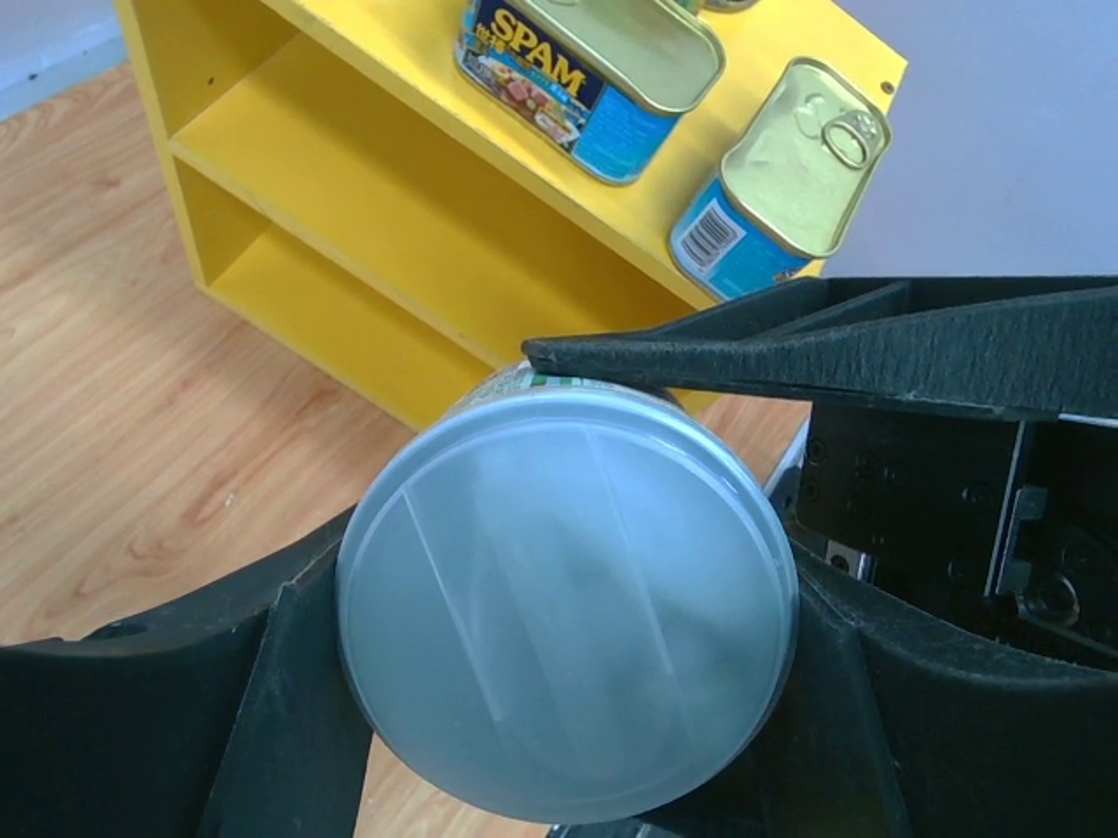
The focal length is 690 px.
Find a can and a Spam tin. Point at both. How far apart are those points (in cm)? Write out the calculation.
Can: pixel (568, 597), depth ≈ 9.4 cm
Spam tin: pixel (778, 205), depth ≈ 25.2 cm
Offset in the image plane ≈ 13.1 cm
Depth offset = 25.2 - 9.4 = 15.8 cm
Straight-line distance = sqrt(offset in the image plane^2 + depth offset^2) = sqrt(13.1^2 + 15.8^2) = 20.5 cm
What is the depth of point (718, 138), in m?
0.324
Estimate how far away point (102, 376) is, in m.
0.515
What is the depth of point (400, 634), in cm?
9.5
